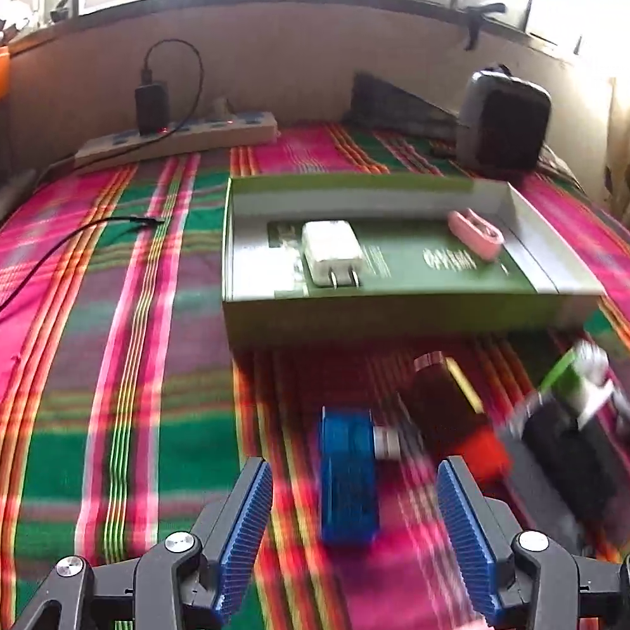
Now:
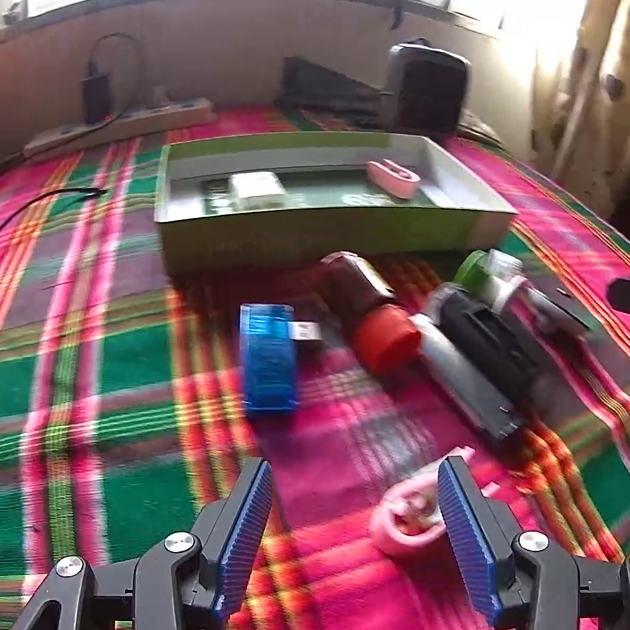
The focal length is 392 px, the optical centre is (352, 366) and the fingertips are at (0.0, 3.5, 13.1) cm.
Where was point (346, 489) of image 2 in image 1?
[418, 621]
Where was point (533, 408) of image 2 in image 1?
[602, 526]
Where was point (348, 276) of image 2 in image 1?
[439, 391]
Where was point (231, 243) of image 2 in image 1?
[305, 322]
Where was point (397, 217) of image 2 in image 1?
[486, 302]
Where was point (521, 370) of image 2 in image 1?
[598, 492]
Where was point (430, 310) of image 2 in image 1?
[516, 419]
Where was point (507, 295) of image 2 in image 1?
[595, 406]
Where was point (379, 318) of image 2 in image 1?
[470, 443]
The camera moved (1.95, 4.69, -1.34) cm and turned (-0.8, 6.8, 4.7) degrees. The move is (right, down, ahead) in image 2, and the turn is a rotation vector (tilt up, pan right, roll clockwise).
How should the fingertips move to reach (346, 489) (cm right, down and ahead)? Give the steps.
In image 1: (418, 621)
Lens distortion: too large to triangulate
Depth ≈ 14.2 cm
Right of the camera ≈ -0.2 cm
Down from the camera ≈ 4.7 cm
Offset = (right, down, depth) - fingertips = (-0.2, 4.7, 14.2) - (0.0, 3.5, 13.1) = (-0.2, 1.2, 1.1) cm
Would closing now pinch that exact spot? maybe
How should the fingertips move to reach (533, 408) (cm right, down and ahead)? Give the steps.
In image 1: (602, 526)
Lens distortion: too large to triangulate
Depth ≈ 18.2 cm
Right of the camera ≈ 9.2 cm
Down from the camera ≈ 2.1 cm
Offset = (right, down, depth) - fingertips = (9.2, 2.1, 18.2) - (0.0, 3.5, 13.1) = (9.2, -1.4, 5.1) cm
Would closing now pinch that exact spot? no
